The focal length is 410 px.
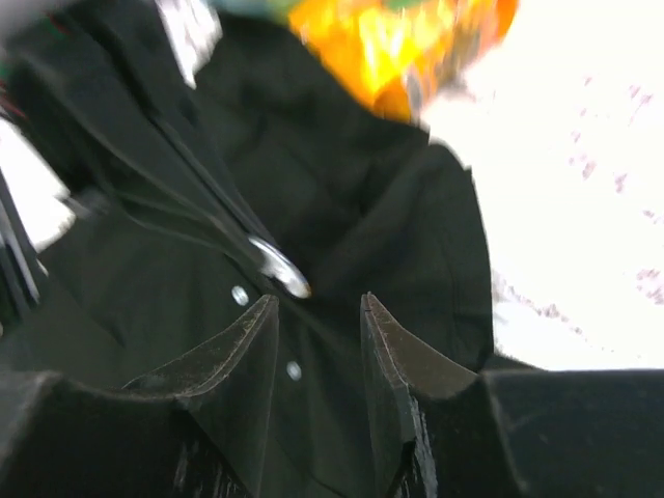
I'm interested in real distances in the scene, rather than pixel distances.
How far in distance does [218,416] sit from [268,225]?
31.5 cm

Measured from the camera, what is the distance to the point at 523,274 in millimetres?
310

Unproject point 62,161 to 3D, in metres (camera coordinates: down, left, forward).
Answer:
(-0.039, 0.117, 0.173)

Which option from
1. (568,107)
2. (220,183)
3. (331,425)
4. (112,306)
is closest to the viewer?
(220,183)

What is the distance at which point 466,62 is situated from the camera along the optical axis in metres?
0.347

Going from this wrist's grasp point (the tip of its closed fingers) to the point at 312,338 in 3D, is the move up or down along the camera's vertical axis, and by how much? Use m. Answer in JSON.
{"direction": "down", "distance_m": 0.031}

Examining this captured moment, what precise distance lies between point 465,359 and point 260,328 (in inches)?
8.09

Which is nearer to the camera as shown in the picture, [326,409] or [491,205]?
[326,409]

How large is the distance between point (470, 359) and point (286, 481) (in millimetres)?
176

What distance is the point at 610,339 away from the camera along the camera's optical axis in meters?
0.284

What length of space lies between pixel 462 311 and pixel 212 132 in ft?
1.002

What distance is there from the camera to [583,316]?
0.959 ft

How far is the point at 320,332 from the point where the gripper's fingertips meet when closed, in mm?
90

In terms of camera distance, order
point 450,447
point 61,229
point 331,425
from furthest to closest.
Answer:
point 61,229, point 331,425, point 450,447

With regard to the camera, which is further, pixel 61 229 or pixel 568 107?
pixel 61 229

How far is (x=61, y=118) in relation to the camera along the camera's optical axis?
15.5 cm

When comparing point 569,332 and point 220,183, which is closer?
point 220,183

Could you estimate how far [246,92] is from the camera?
0.384 meters

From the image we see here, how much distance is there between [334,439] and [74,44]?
0.224 metres

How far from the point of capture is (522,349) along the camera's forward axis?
0.300 meters

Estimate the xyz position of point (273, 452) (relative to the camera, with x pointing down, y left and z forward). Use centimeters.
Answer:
(16.6, 5.1, 33.4)

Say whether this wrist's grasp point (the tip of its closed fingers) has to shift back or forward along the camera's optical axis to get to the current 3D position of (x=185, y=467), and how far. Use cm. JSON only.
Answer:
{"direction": "back", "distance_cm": 8.7}

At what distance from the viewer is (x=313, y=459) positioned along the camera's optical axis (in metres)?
0.240

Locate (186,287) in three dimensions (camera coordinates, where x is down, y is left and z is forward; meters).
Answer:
(0.036, 0.145, 0.396)

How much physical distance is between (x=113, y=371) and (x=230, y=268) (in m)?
0.163

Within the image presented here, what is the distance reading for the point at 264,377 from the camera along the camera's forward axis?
0.120 metres

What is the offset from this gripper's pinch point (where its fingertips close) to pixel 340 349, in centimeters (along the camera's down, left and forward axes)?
(3.7, -0.9, 8.7)
